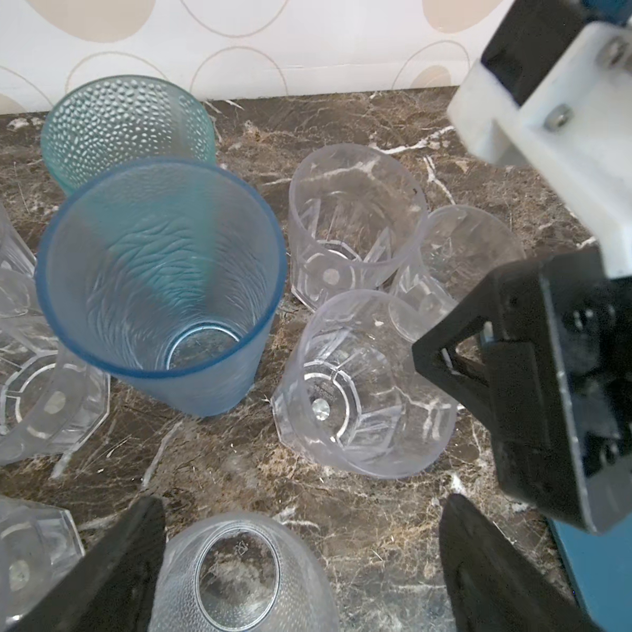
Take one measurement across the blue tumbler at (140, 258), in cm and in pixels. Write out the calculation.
Physical size ≈ 8.4 cm
Endpoints: (55, 215), (270, 325)
Size in pixels = √((270 - 55)² + (325 - 215)²) = 242 px
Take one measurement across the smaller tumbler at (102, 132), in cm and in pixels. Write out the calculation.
Physical size ≈ 7.9 cm
Endpoints: (41, 146), (204, 110)
Size in pixels = √((204 - 41)² + (146 - 110)²) = 167 px
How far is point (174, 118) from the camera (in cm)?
19.6
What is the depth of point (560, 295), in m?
0.09
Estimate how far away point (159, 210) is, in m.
0.16
